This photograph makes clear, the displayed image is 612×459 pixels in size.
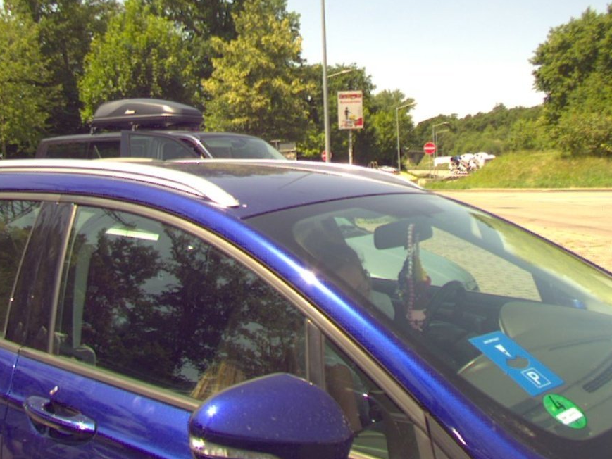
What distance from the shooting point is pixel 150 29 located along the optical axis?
34355mm

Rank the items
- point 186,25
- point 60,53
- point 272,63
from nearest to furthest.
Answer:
1. point 272,63
2. point 60,53
3. point 186,25

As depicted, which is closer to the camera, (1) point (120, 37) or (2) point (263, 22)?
(2) point (263, 22)

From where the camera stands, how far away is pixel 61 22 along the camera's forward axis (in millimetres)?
44712

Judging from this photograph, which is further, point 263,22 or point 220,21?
point 220,21

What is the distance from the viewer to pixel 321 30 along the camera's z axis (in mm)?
26801

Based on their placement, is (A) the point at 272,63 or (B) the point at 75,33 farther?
(B) the point at 75,33

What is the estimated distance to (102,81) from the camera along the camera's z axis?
3309 cm

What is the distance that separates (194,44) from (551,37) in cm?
3226

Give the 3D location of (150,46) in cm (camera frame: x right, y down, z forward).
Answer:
(-785, -890, 3401)

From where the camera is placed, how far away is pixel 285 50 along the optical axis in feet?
79.5

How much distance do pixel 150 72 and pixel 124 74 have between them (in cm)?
131

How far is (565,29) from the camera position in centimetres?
5155

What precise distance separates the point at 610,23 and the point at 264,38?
33575 millimetres

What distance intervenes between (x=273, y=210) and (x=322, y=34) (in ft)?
83.1

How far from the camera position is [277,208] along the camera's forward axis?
2.48 metres

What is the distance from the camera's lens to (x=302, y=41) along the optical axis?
2395cm

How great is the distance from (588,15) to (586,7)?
578 mm

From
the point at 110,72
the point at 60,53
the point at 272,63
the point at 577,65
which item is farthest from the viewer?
the point at 577,65

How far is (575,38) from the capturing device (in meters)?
48.6

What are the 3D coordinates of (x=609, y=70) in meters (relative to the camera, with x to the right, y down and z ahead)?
(19.05, -9.93, 46.63)

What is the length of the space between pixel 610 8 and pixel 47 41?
38.9m

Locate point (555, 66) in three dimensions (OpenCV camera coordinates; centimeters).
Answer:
(1652, -1074, 4874)
